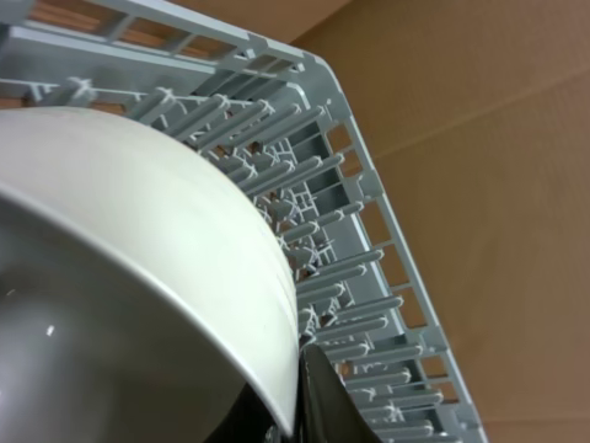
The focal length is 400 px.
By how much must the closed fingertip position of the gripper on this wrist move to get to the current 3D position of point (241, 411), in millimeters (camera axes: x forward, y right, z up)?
(-32, -8, 5)

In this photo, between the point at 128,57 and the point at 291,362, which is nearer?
the point at 291,362

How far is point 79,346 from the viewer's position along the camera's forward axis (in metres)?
0.132

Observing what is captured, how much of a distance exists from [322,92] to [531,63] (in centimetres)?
22.7

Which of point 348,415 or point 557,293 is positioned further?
point 557,293

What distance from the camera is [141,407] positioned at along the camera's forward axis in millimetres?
130

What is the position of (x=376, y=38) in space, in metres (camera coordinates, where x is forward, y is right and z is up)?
(0.494, 0.102, 0.227)

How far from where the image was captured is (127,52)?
0.804 ft

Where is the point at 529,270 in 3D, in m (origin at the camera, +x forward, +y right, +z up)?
(0.459, 0.270, -0.056)

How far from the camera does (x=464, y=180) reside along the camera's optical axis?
1.565 feet

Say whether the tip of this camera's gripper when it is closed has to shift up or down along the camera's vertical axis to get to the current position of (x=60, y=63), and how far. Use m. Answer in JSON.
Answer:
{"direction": "up", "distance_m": 0.122}

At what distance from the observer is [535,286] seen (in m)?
0.458

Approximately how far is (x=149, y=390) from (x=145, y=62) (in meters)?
0.213

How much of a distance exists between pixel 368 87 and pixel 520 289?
1.006 feet

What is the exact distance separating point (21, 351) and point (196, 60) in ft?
0.778

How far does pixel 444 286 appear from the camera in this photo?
507 millimetres

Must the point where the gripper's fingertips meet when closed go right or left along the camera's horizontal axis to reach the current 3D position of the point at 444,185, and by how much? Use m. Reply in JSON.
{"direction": "right", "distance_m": 0.184}

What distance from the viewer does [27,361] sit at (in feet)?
0.421

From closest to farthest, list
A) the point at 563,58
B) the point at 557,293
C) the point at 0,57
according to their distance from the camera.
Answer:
the point at 0,57
the point at 563,58
the point at 557,293

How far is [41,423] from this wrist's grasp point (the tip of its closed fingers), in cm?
9.2

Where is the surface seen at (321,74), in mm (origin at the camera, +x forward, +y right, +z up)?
(426, 28, 157)

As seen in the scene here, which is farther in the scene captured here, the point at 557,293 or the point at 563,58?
the point at 557,293

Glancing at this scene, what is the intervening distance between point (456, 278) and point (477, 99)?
0.709 feet

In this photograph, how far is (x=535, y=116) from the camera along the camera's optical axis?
1.422 ft

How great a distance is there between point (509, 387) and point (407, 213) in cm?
24.5

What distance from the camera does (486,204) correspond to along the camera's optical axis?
47.0 cm

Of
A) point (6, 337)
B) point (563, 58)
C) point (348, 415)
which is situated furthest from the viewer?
point (563, 58)
